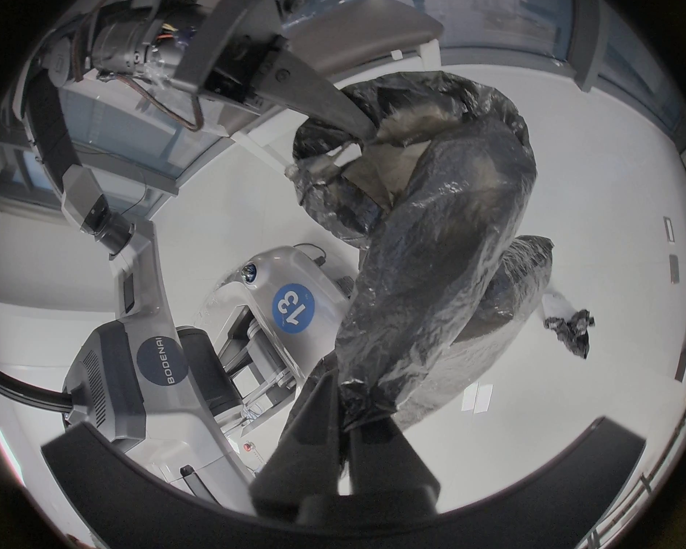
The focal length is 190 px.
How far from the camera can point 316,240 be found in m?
0.651

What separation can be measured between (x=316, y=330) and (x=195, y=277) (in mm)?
1098

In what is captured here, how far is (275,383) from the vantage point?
43.7 centimetres

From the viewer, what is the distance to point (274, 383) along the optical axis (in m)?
0.438

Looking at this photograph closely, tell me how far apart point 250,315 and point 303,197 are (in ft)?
1.507

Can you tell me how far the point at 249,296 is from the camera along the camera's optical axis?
409 millimetres

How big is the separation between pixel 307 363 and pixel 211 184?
4.402ft

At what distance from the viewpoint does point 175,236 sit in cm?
124.8

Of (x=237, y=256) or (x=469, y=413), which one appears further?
(x=237, y=256)

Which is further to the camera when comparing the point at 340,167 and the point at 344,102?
the point at 340,167

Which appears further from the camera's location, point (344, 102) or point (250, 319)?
point (250, 319)

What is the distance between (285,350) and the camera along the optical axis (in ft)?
1.146

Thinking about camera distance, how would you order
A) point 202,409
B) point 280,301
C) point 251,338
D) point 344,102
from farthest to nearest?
point 251,338, point 280,301, point 202,409, point 344,102

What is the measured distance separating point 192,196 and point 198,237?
482 millimetres

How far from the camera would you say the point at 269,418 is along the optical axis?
0.384 m

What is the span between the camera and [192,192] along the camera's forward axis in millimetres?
1195

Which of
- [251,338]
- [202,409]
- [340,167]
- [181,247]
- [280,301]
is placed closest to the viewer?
[340,167]

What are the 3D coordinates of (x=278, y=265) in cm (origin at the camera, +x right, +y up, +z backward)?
(-13.8, 2.0, -39.2)

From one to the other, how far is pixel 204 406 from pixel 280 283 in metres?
0.256

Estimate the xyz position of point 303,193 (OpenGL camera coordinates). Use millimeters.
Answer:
(-25, 52, -114)

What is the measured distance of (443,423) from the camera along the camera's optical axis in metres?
0.427

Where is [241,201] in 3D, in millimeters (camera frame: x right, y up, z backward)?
(-524, 380, -868)

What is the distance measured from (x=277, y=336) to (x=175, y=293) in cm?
139.6
